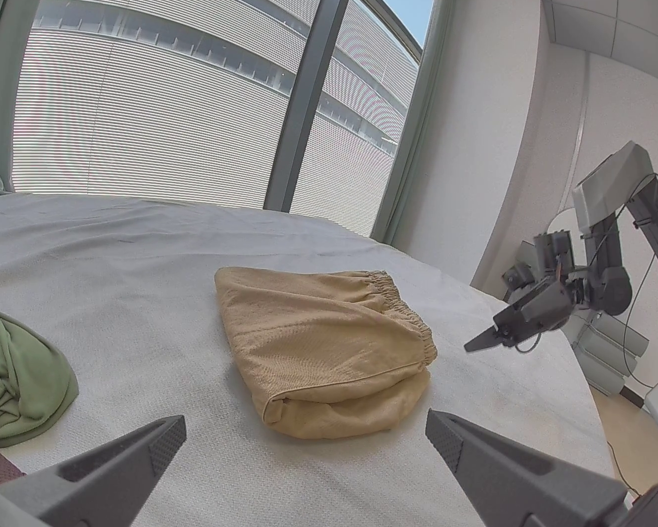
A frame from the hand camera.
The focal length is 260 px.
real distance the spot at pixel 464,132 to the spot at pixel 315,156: 1.233 m
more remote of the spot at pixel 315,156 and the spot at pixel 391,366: the spot at pixel 315,156
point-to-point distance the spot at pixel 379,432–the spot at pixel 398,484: 0.052 m
